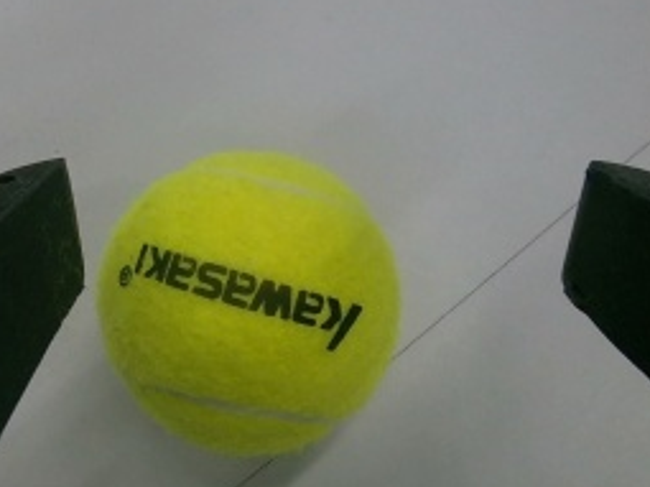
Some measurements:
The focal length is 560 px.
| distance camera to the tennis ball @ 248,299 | 96 millimeters |
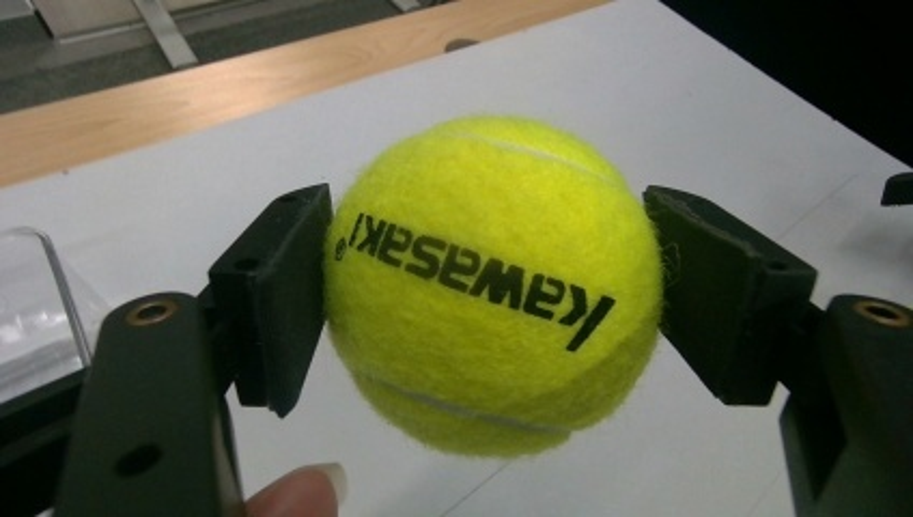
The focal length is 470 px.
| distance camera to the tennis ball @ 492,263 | 80 millimeters |
